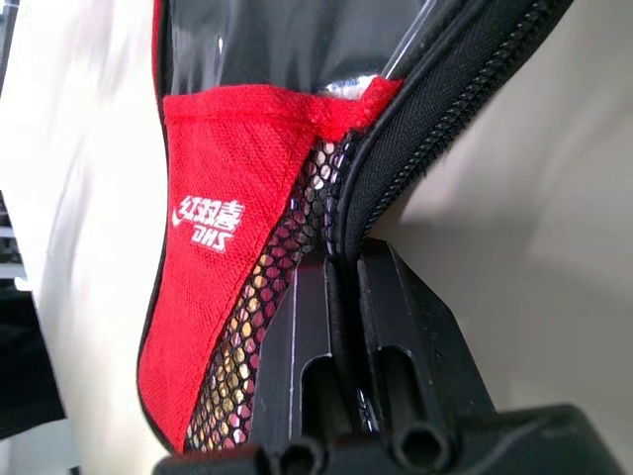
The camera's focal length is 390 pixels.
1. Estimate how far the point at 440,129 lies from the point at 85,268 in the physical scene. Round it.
They're about 9in apart.
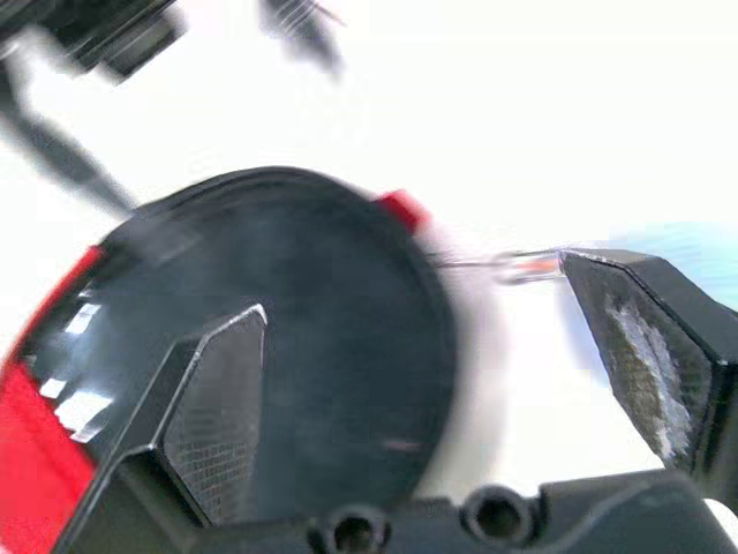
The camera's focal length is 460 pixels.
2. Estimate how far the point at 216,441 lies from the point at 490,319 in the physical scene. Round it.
They're about 6in apart.
